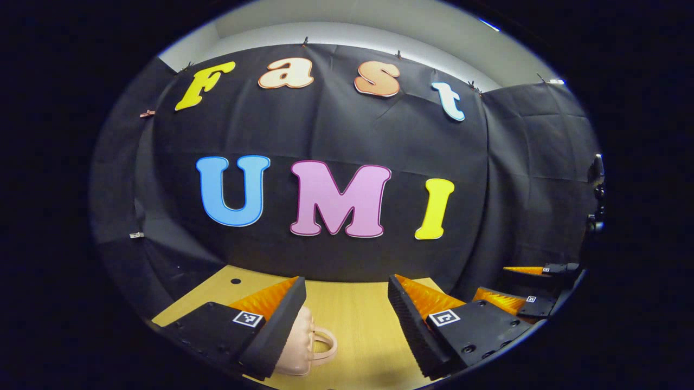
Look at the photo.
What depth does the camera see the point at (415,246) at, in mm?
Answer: Around 605mm.
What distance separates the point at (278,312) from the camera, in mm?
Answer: It's 73mm away.
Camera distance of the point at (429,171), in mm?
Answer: 579mm, roughly.
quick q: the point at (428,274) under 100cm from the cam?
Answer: Yes.
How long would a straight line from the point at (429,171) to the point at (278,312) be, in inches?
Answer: It's about 25.2in.
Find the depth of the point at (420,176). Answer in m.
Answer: Roughly 0.580m.
